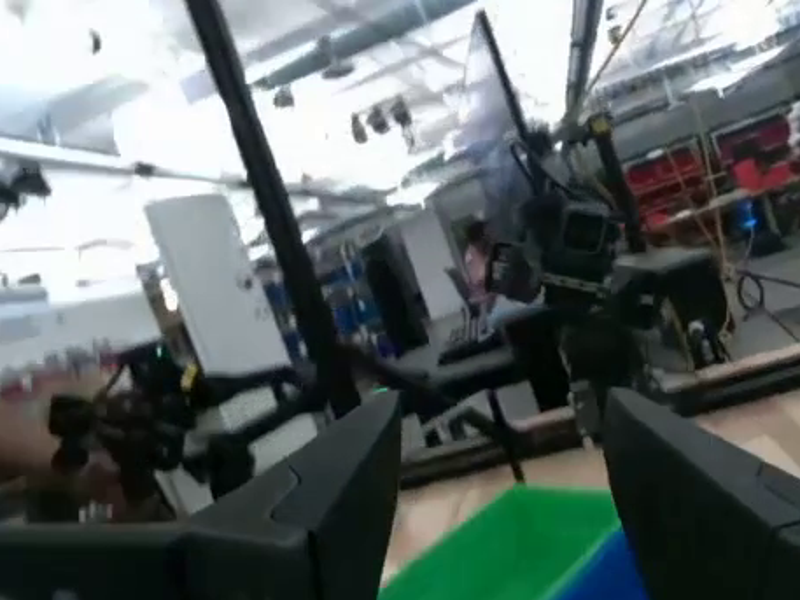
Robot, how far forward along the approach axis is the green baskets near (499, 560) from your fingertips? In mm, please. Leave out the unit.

218

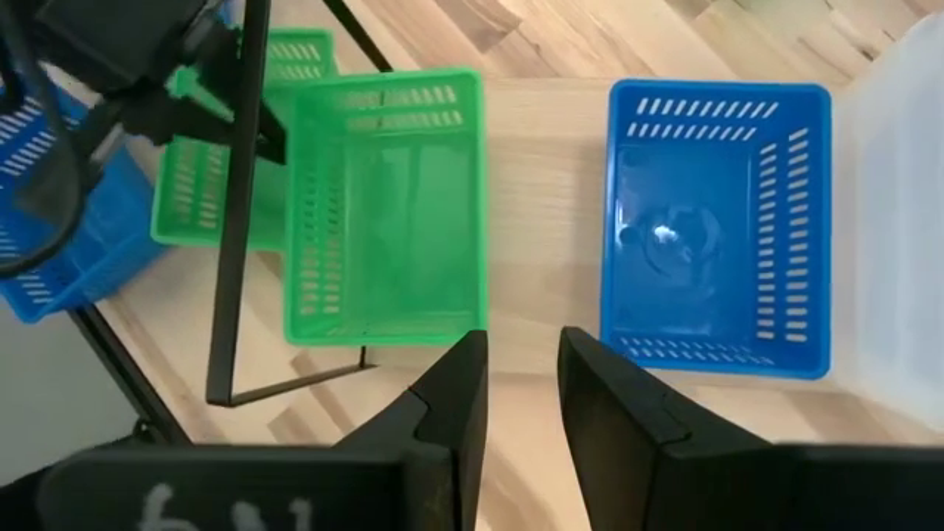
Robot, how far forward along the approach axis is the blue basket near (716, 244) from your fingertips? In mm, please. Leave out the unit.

192

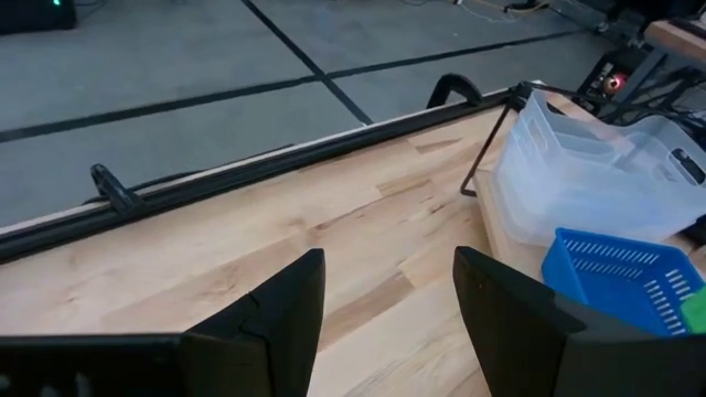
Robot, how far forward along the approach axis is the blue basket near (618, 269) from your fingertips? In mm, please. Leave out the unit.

241

